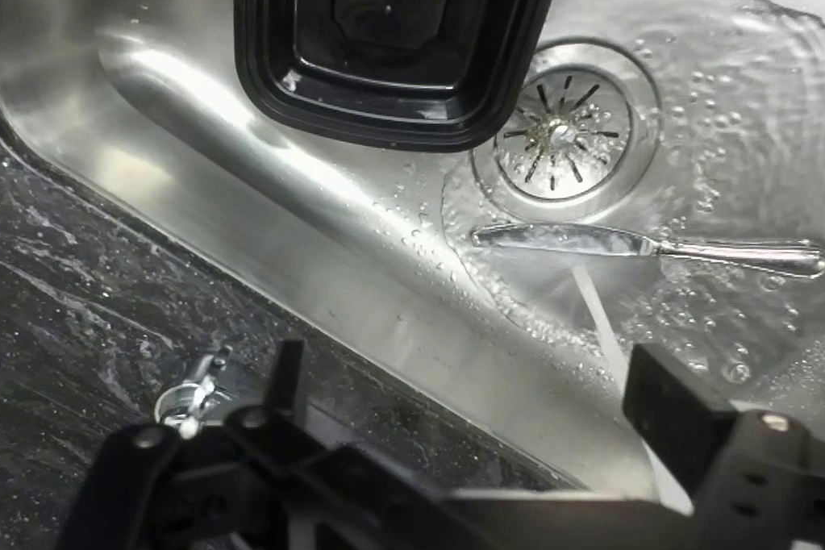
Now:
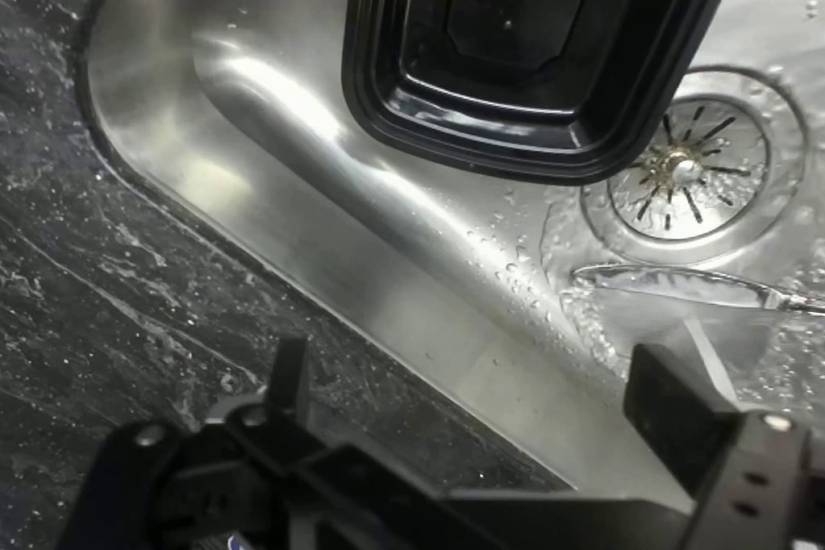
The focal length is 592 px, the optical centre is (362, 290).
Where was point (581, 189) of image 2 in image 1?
[471, 158]
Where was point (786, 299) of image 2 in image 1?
[658, 246]
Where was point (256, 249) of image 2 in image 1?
[161, 223]
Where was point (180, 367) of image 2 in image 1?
[100, 338]
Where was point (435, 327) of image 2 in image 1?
[341, 288]
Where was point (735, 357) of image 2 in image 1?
[616, 301]
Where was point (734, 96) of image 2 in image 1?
[594, 65]
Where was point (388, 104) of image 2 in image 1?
[282, 86]
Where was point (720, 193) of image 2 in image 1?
[595, 153]
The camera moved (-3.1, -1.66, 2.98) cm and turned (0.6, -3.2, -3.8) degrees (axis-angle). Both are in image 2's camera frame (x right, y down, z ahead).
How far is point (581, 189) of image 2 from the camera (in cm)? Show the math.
Match in image 1: (471, 158)
Lens distortion: small
Without the rotation = (471, 158) rotated by (-0.6, 3.2, 3.8) degrees = (514, 172)
Parallax in x = 514 - 581 = -67 px
Pixels from centre = 514 - 362 = 152 px
Depth = (focal length * move right - pixels from centre * move ahead) / parallax = (592 * (-3.1) - 152 * 2.98) / (-67) = (-1835.2 - 452.96) / (-67) = -2288.16 / (-67) = 34.2 cm
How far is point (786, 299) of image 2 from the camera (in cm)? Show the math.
Match in image 1: (658, 246)
Lens distortion: small
Without the rotation = (658, 246) rotated by (-0.6, 3.2, 3.8) degrees = (703, 272)
Parallax in x = 703 - 786 = -83 px
Pixels from centre = 703 - 362 = 341 px
Depth = (focal length * move right - pixels from centre * move ahead) / parallax = (592 * (-3.1) - 341 * 2.98) / (-83) = (-1835.2 - 1016.18) / (-83) = -2851.38 / (-83) = 34.4 cm
